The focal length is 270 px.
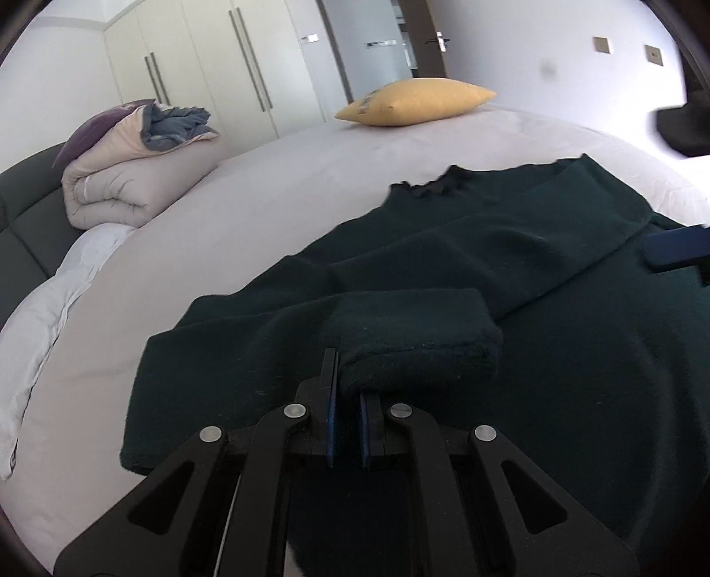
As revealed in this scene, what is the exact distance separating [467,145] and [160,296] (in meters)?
0.69

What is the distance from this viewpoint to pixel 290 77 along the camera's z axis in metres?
1.74

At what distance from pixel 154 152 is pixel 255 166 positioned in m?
0.45

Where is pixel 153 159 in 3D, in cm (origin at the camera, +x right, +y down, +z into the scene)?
(-78.0, -50.3, 80.3)

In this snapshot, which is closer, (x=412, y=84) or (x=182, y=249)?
(x=182, y=249)

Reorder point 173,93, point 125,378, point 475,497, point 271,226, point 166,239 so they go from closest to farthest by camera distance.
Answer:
point 475,497 < point 125,378 < point 271,226 < point 166,239 < point 173,93

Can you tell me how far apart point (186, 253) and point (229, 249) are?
137 millimetres

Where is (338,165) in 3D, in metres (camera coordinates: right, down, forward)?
(-0.025, -0.292, 0.623)

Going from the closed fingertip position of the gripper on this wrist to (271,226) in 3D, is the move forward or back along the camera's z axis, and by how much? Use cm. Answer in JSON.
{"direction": "forward", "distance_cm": 31.6}

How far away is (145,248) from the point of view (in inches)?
24.25

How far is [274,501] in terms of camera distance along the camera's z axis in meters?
0.05

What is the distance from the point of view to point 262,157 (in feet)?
3.31

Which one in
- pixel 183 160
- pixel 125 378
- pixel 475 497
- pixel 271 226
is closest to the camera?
pixel 475 497

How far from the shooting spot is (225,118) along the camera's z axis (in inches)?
71.59

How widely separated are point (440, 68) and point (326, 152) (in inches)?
89.31

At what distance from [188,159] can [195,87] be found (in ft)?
4.72

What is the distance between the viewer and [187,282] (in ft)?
1.26

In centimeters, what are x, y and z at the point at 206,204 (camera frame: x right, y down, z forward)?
(-41.9, -23.8, 70.9)

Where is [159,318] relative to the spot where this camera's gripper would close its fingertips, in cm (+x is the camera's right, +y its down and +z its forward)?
(-28.2, 1.4, 20.6)

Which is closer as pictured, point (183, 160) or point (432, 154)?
point (432, 154)

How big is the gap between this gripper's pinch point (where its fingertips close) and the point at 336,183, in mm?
464

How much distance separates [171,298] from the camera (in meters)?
0.37

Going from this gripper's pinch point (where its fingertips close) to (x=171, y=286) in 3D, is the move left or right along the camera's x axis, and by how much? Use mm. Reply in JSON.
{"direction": "left", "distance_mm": 297}

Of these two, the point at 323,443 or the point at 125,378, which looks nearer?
the point at 323,443

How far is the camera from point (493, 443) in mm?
63

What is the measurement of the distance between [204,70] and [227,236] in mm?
2186

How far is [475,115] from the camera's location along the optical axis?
75.3 centimetres
